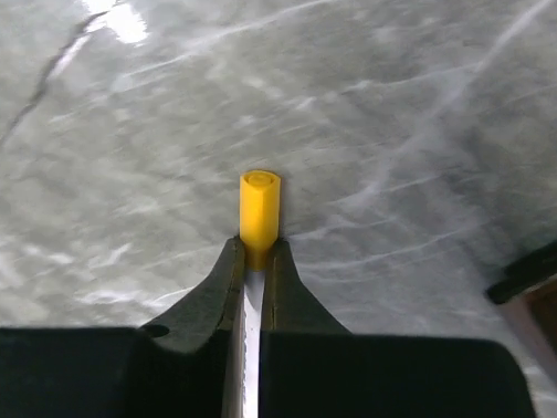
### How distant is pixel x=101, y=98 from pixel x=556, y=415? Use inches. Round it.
About 9 inches

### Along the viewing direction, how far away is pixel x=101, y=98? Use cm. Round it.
About 13 centimeters

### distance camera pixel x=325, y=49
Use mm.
About 116 millimeters

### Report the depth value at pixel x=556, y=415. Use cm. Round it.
About 19 centimeters

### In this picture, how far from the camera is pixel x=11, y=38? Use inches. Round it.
About 5 inches

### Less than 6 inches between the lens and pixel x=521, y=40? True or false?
True

